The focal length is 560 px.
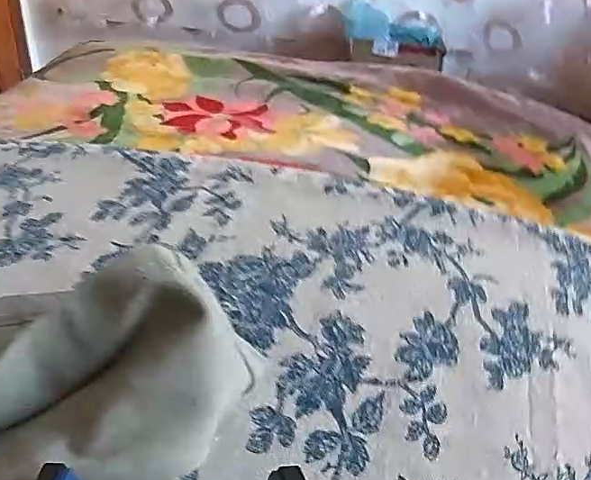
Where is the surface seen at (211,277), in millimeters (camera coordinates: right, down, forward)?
(-36, 16, 236)

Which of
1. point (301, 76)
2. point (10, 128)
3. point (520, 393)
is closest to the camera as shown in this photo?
point (520, 393)

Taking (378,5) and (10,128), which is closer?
(10,128)

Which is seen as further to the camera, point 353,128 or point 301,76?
point 301,76

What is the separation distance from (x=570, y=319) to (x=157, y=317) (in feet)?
0.62

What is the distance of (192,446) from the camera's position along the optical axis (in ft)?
0.46

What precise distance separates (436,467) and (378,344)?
0.06 metres

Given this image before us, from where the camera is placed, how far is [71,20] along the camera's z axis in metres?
2.02

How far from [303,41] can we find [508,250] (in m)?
1.82

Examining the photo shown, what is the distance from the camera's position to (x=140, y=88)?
3.644 ft

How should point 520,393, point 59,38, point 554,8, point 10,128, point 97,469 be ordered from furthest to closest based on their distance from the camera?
point 59,38 → point 554,8 → point 10,128 → point 520,393 → point 97,469

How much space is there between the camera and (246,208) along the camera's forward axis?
281mm

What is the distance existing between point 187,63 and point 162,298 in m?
1.17

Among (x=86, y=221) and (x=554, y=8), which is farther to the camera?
(x=554, y=8)

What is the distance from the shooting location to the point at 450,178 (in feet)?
3.04

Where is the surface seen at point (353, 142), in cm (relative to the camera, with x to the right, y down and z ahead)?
(10.7, -17.4, 99.2)

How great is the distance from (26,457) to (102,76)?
1.15 m

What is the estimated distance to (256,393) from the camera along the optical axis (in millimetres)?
189

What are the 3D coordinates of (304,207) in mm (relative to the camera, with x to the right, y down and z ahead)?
(5, -16, 285)

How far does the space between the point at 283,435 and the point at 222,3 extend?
198.4 cm

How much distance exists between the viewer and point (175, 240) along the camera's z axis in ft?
0.84

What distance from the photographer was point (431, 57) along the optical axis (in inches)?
67.84

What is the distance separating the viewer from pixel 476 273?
0.26 m
